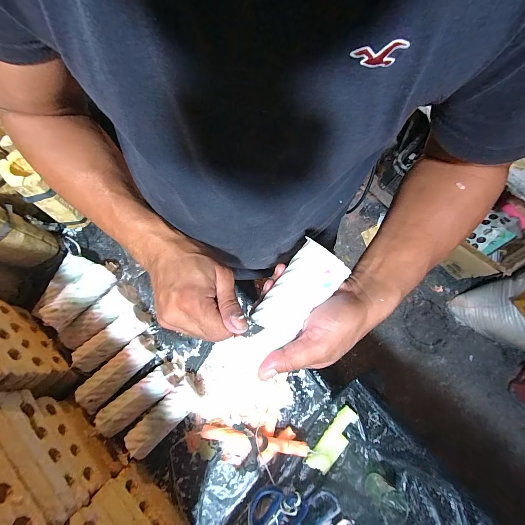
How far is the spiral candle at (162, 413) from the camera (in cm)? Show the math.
Edges: (128, 452), (195, 388)
Actual size ≈ 17.1 cm
Size in the image = sqrt((195 - 128)^2 + (452 - 388)^2) = 93 px
Focal length ≈ 250 px
Depth = focal length * actual size / size in the image = 250 * 17.1 / 93 = 46.0 cm
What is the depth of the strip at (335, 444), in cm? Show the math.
Edges: (354, 411), (312, 468)
Actual size ≈ 13.5 cm
Size in the image = sqrt((354 - 312)^2 + (468 - 411)^2) = 71 px
Depth = focal length * actual size / size in the image = 250 * 13.5 / 71 = 47.5 cm
